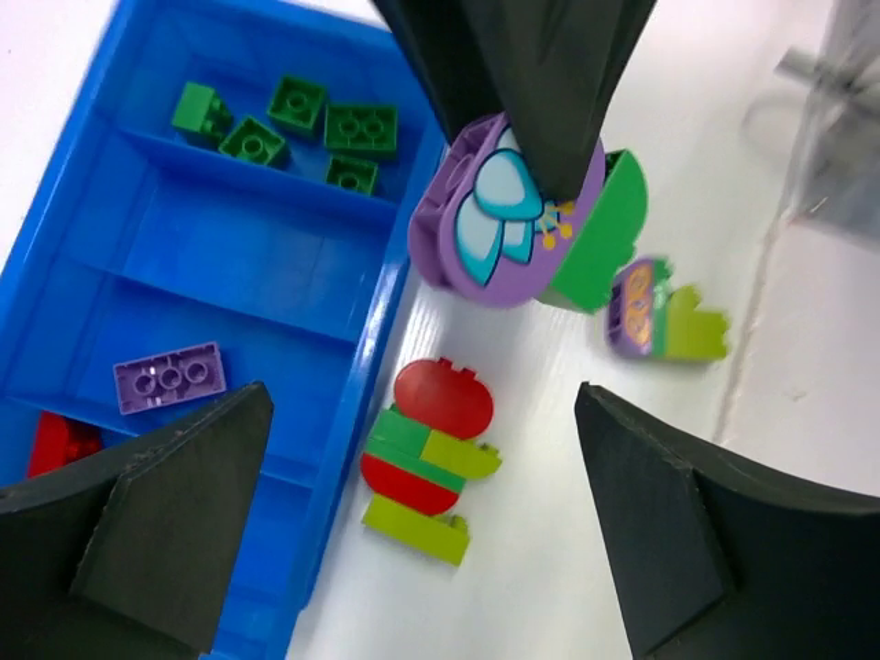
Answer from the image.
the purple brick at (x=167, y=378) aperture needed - 0.032 meters
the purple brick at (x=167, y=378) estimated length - 0.064 meters
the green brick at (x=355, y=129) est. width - 0.047 meters
